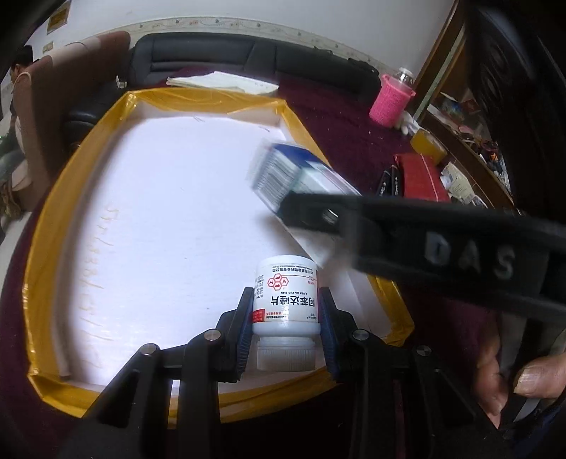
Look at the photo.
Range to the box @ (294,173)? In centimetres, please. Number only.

10.9

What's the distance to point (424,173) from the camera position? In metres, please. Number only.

0.272

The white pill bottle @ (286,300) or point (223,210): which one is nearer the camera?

white pill bottle @ (286,300)

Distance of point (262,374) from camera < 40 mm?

no

